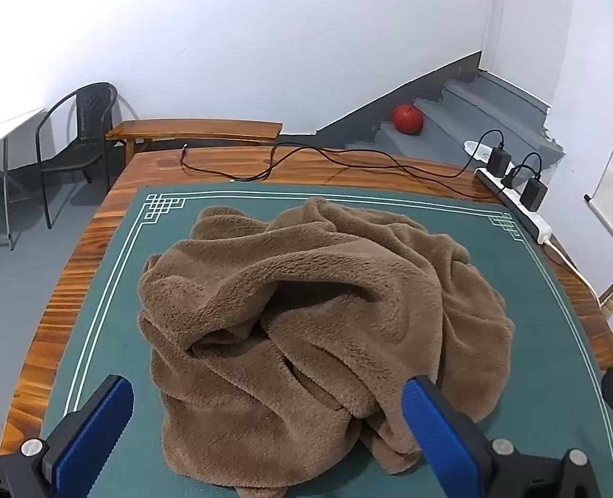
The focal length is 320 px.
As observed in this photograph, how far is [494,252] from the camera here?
0.500 m

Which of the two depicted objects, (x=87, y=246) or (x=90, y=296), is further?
(x=87, y=246)

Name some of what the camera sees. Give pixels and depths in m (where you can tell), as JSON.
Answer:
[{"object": "green mat", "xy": [105, 296], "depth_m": 0.349}, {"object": "black cord", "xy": [343, 159]}, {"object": "brown towel", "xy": [325, 316], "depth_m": 0.205}]

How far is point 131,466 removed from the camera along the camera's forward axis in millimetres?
209

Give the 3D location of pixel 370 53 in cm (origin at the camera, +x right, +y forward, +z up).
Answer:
(41.9, 167.0, 118.8)

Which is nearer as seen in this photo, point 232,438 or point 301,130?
point 232,438

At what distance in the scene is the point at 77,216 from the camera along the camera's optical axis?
1.618 meters

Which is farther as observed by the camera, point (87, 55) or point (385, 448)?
point (87, 55)

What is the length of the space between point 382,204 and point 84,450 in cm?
55.1

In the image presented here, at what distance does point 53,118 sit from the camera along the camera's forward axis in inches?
58.71

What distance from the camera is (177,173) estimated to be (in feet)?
1.922

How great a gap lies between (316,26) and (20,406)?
1.999 meters

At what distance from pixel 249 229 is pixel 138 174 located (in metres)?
0.408

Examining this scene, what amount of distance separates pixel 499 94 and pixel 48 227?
9.524ft

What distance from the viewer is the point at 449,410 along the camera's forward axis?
0.082m

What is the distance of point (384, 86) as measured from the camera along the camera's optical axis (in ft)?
5.975

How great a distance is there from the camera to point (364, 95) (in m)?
1.854

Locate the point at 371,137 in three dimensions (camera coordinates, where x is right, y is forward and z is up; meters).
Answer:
(0.445, 2.053, 0.751)
